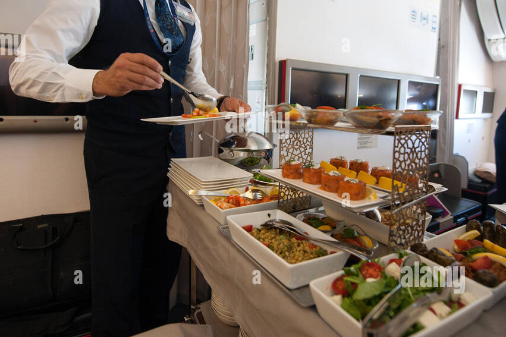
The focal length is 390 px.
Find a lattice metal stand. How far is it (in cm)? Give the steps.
Position in the image: (411, 187)
Opposite edges: (404, 247), (414, 125)
Size in pixels = √((414 - 404)² + (247 - 125)²) = 122 px
Real size ≈ 22.6 cm
Distance from the camera = focal length · real size / size in pixels = 390 · 22.6 / 122 = 72.2 cm
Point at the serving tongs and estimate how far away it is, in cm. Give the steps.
Position in the image: (324, 241)
Opposite edges: (260, 224), (376, 257)
Size in pixels = √((376 - 260)² + (257 - 224)²) = 121 px
Real size ≈ 20.5 cm
Distance from the camera = focal length · real size / size in pixels = 390 · 20.5 / 121 = 66.1 cm
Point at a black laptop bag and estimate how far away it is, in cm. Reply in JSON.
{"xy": [28, 270], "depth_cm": 122.8}
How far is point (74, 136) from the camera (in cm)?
149.6
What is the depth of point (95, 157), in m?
1.097
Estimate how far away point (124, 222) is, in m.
1.103
